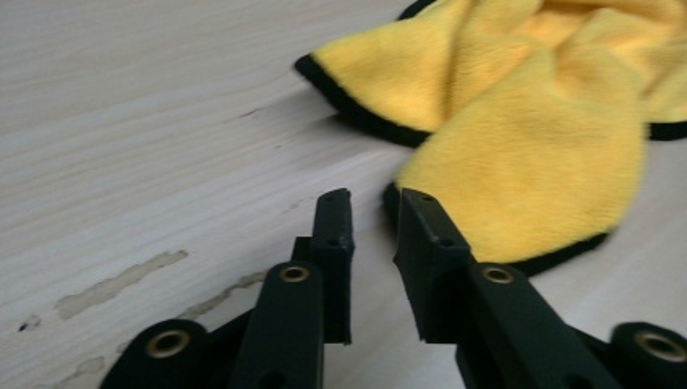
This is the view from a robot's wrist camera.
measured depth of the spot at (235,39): 21 centimeters
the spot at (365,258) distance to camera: 15 centimeters
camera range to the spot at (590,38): 24 centimeters
